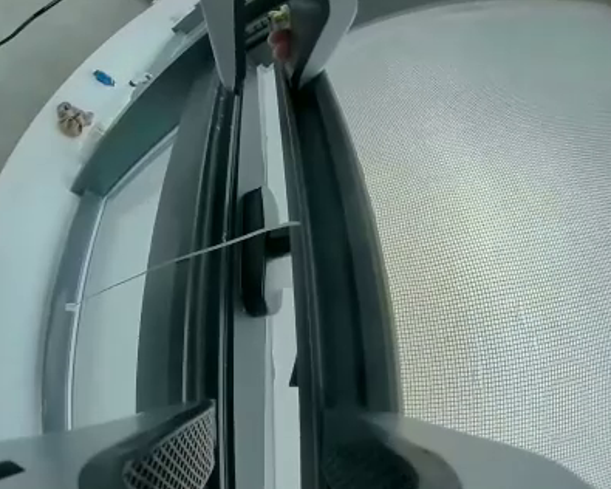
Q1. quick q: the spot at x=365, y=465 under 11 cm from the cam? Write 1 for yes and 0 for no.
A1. 1

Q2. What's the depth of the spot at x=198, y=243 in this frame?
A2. Approximately 16.3 cm.

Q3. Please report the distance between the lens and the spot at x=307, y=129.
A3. Approximately 16.6 cm.

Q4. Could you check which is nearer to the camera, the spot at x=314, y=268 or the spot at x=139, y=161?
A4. The spot at x=314, y=268.

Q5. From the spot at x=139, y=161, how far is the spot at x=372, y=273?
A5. Approximately 64.5 cm.

